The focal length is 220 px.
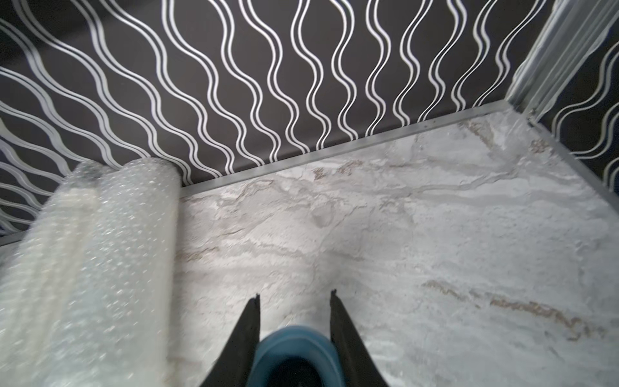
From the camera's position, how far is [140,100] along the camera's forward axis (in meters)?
0.279

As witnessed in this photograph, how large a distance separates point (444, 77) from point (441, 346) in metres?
0.300

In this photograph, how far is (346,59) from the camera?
265mm

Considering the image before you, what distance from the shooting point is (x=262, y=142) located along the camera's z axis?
0.346 metres

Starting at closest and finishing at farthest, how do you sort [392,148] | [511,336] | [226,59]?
[511,336] < [226,59] < [392,148]

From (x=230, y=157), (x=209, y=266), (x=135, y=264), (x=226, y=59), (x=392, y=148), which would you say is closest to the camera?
(x=135, y=264)

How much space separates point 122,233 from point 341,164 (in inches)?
11.04

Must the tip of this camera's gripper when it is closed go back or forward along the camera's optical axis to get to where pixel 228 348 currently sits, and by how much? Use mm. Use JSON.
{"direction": "back", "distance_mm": 27}

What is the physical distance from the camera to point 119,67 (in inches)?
9.79

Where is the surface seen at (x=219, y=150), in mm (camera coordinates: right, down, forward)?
(-132, -60, 349)

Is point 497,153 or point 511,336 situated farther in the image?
point 497,153

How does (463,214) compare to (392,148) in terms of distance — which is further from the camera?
(392,148)

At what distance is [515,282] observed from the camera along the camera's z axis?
0.199m

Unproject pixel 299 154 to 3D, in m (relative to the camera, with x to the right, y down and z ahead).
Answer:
(-0.004, -0.057, 0.369)

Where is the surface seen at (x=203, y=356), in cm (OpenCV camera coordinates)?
(-10.3, 16.3, 22.8)

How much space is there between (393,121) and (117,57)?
36.6cm

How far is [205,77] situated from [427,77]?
28.9 cm

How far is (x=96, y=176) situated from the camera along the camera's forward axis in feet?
1.065

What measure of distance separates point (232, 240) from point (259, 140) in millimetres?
147

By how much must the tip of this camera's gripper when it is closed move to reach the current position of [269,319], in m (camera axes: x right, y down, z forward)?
(-0.034, 0.077, 0.136)

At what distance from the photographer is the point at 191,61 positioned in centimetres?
25.0

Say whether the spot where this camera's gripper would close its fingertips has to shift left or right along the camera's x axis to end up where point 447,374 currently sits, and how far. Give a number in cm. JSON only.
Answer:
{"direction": "right", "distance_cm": 12.0}

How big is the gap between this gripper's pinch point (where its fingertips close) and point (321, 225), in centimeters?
18.0

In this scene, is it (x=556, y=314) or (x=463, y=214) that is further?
(x=463, y=214)

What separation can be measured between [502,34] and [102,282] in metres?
0.510

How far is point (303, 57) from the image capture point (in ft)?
0.847

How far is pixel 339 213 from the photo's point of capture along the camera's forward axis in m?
0.275
